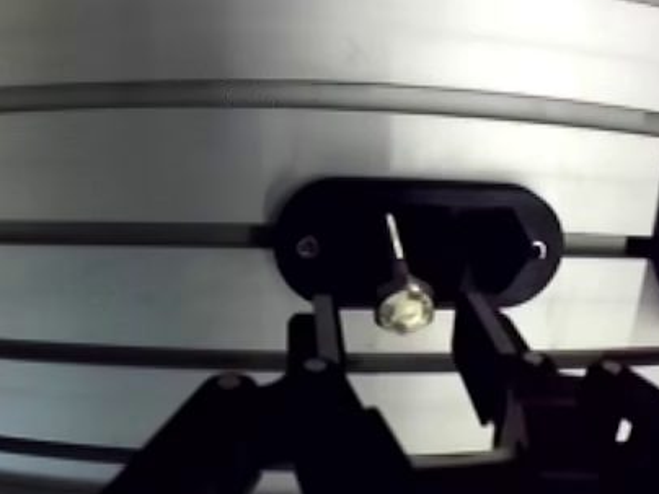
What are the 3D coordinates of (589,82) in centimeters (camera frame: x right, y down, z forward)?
(9.5, -6.0, 20.9)

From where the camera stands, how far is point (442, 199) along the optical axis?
20.9 centimetres

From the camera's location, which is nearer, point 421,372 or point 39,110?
point 39,110

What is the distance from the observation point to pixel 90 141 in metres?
0.203

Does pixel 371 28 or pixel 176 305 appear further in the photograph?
pixel 176 305

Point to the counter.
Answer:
(90, 158)

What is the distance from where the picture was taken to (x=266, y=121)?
20.6 centimetres

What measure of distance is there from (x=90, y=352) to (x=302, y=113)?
0.414 feet

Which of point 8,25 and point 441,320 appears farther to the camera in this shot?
point 441,320

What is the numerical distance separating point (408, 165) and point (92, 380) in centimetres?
14.8

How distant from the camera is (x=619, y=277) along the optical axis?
0.235m

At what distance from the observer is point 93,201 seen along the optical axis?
0.690 feet

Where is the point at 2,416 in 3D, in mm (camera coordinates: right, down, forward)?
(-140, 73, 237)

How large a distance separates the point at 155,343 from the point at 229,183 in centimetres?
6.9

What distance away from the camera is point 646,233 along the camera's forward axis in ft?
0.755

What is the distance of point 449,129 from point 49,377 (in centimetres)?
18.2

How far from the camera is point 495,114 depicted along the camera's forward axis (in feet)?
0.713

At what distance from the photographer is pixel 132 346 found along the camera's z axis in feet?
0.754
